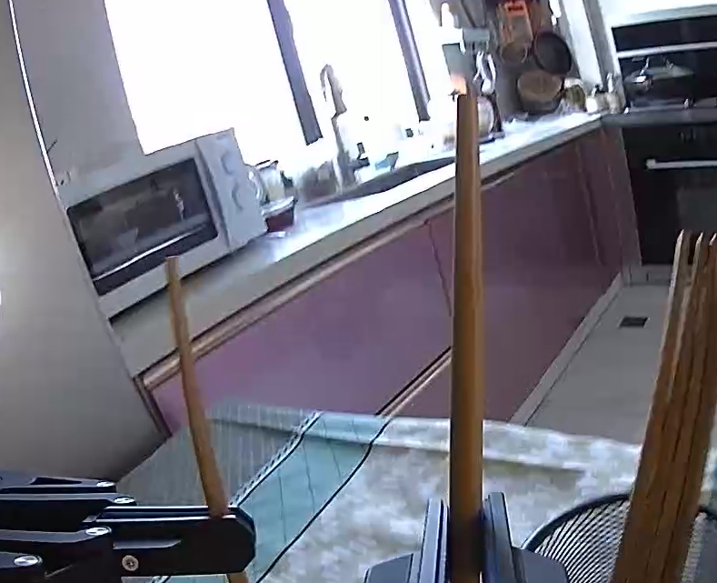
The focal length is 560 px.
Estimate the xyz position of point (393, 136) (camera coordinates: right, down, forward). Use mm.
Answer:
(113, -560, 1967)

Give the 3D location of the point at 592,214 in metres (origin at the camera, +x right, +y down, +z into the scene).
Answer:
(0.916, -0.331, 2.084)

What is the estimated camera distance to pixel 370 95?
7.264 feet

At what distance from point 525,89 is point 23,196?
2.547m

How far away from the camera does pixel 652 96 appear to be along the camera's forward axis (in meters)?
2.091

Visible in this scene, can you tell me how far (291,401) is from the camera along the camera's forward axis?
92.2 cm

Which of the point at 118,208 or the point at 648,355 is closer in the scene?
the point at 118,208

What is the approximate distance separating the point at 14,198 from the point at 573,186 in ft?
6.145

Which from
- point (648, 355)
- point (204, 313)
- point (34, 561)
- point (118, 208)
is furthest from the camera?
point (648, 355)

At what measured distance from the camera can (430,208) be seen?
124.9 centimetres

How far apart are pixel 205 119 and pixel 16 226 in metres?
1.174

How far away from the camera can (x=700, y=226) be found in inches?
79.89

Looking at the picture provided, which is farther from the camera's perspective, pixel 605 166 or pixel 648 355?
pixel 605 166

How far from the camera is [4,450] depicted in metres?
0.497

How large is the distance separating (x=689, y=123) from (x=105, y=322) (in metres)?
2.177

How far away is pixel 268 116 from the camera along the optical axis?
1.800 m

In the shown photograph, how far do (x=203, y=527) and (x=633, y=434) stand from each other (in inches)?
59.99

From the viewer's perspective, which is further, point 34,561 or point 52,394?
point 52,394

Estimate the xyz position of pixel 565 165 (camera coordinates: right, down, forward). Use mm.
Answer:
(736, -482, 1913)

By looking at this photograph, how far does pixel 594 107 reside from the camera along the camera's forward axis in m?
2.360

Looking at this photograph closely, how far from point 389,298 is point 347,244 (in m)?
0.157

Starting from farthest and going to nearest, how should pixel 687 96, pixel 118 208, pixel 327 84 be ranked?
1. pixel 687 96
2. pixel 327 84
3. pixel 118 208

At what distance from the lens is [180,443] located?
22.76 inches
